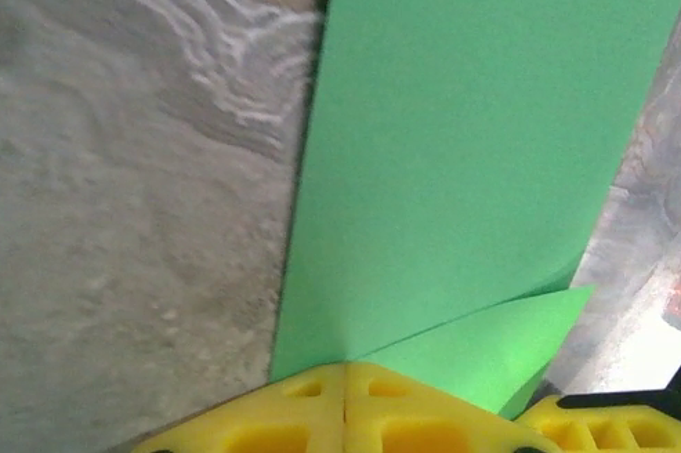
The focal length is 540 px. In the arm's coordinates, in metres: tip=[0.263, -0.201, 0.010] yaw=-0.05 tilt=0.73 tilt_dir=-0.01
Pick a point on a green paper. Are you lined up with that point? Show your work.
Green paper: at (491, 105)
Spot straight below the gripper: (334, 388)
Offset right in the image ≈ 0.030 m
Offset up in the image ≈ 0.047 m
Image right, in the arm's axes = (cos(yaw), sin(yaw)) = (cos(-0.05), sin(-0.05)) = (0.999, -0.050)
Image up, in the arm's axes = (-sin(yaw), cos(yaw)) = (0.050, 0.999)
Move = offset right × image right + offset up × image up = 0.030 × (0.999, -0.050) + 0.047 × (0.050, 0.999) = (0.032, 0.045) m
New position = tip + move = (0.263, -0.201) + (0.032, 0.045) = (0.295, -0.156) m
Length of the move = √(0.032² + 0.045²) = 0.055 m
Lined up (within 0.02 m)? 0.055 ≥ 0.02, so no
